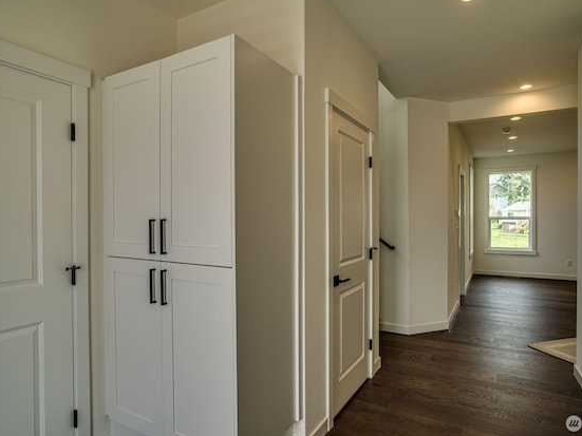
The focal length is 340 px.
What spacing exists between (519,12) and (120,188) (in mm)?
2778

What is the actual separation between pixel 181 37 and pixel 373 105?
5.15 ft

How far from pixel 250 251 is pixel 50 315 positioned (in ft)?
3.63

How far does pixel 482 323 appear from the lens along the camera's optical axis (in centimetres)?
415

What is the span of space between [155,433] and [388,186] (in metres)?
3.25

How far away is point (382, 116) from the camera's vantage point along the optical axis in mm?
4043

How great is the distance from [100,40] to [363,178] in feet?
6.30

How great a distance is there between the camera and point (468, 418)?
7.31 ft

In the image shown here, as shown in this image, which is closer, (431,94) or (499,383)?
(499,383)

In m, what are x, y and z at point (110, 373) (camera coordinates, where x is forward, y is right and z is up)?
(1.98, -1.01, -0.87)

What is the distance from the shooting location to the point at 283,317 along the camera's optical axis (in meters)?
1.81

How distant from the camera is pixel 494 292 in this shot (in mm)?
5772

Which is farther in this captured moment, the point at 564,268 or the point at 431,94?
the point at 564,268

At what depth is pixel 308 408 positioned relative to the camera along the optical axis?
6.39 ft

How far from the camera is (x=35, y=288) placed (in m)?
1.73

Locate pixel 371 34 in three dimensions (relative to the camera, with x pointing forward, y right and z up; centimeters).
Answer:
(255, 61, 139)

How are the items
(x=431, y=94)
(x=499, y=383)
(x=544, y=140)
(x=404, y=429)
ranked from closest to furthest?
(x=404, y=429) < (x=499, y=383) < (x=431, y=94) < (x=544, y=140)

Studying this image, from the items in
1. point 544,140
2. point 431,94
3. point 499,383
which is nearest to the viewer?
point 499,383

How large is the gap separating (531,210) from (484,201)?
93cm

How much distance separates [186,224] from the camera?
1.65m

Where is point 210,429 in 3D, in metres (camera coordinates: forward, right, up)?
(1.58, -0.36, -0.96)

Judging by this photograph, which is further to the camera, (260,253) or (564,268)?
(564,268)

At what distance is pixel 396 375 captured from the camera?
9.42 feet
